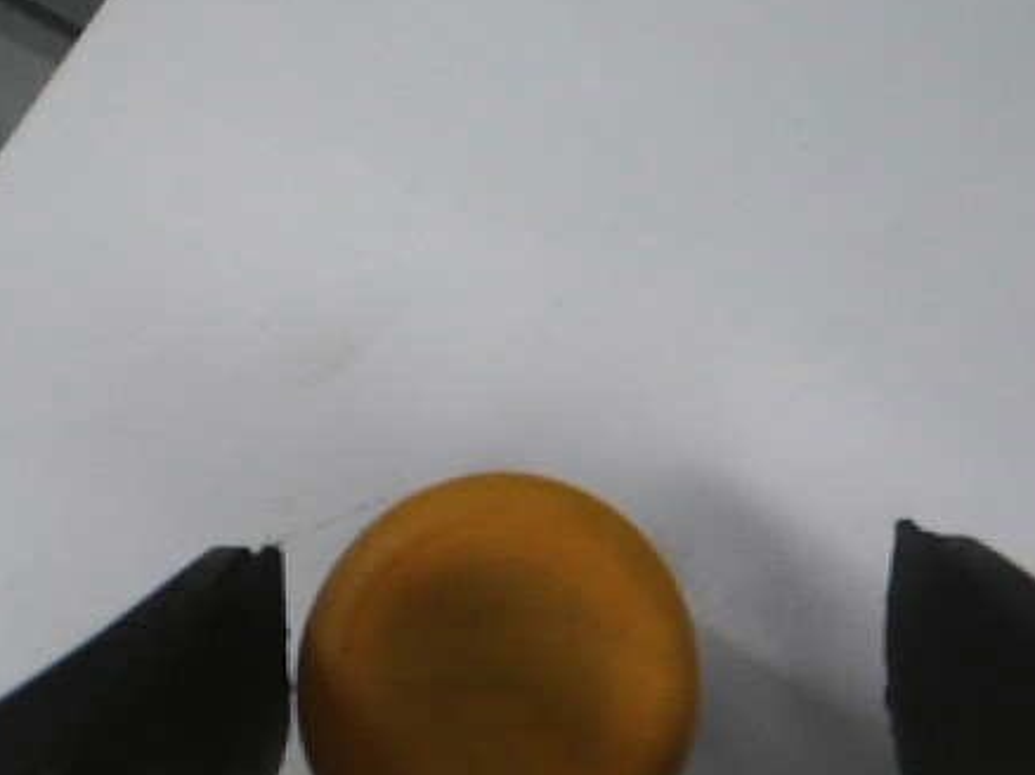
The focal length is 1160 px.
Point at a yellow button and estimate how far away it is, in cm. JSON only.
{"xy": [499, 660], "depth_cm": 10.9}
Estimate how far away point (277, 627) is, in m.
0.117
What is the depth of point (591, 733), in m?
0.108
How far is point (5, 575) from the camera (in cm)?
18.4
